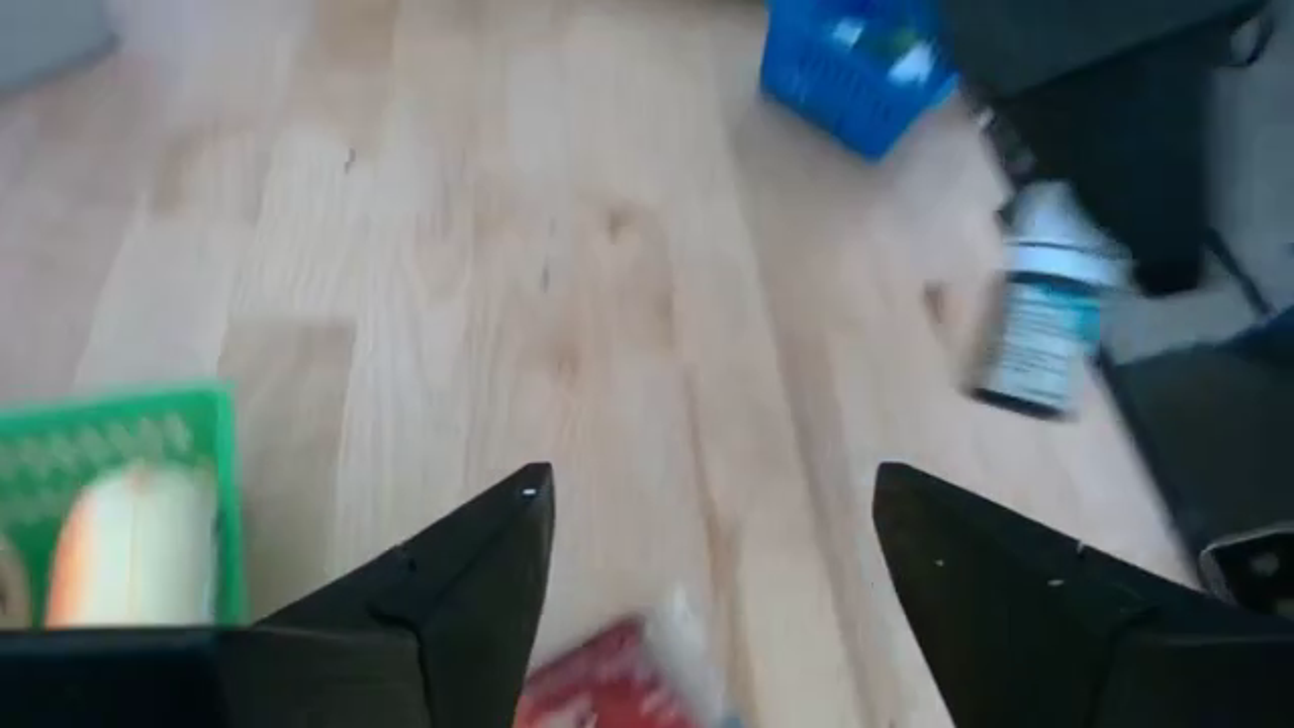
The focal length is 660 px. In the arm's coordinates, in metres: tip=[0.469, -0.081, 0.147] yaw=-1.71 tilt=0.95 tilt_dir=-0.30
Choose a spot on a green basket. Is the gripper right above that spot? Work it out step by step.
Green basket: at (69, 441)
Spot straight below the gripper: (595, 643)
Offset right in the image ≈ -0.158 m
Offset up in the image ≈ 0.040 m
Image right, in the arm's axes = (cos(yaw), sin(yaw)) = (cos(-1.71), sin(-1.71)) = (-0.139, -0.990)
Image up, in the arm's axes = (-sin(yaw), cos(yaw)) = (0.990, -0.139)
Move = offset right × image right + offset up × image up = -0.158 × (-0.139, -0.990) + 0.040 × (0.990, -0.139) = (0.062, 0.151) m
Goal = tip + move = (0.469, -0.081) + (0.062, 0.151) = (0.531, 0.070) m
Distance to move = √(0.062² + 0.151²) = 0.163 m
Lined up (within 0.02 m)? 0.163 ≥ 0.02, so no
